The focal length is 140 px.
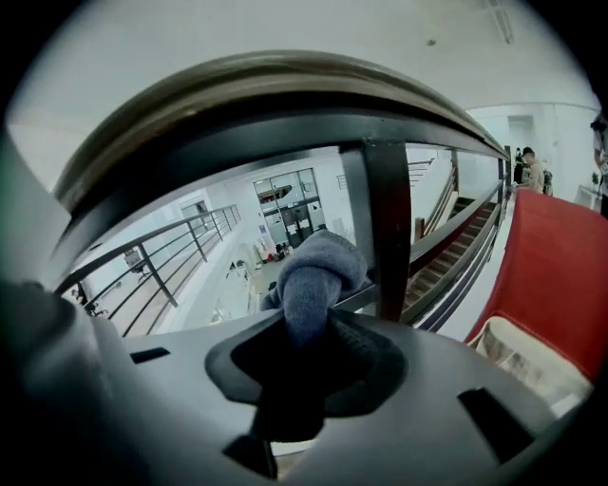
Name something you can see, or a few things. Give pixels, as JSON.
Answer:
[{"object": "grey-blue cloth", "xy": [318, 271]}, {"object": "rail", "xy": [276, 96]}, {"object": "dark baluster", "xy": [387, 227]}]

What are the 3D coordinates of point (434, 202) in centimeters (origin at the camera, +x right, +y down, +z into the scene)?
(294.3, -80.2, 251.8)

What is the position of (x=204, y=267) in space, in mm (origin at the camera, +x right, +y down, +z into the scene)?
(-1873, 550, 2361)

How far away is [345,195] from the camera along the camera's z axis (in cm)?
847.8

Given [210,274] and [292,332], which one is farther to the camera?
[210,274]

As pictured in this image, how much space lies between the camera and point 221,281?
7.948ft

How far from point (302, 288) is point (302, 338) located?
0.133 feet

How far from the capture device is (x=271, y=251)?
8414 millimetres

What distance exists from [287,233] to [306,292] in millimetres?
8745

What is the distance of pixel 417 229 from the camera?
2516mm

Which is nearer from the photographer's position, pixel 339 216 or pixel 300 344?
pixel 300 344

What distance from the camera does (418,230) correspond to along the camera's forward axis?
8.184 ft

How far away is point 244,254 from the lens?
7.637 metres

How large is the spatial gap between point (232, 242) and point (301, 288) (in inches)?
168.87

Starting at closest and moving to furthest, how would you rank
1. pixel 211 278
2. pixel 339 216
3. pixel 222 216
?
pixel 211 278, pixel 222 216, pixel 339 216

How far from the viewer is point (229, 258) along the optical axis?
10.732ft

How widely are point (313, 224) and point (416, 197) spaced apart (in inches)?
269.96

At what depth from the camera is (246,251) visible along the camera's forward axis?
7886 mm
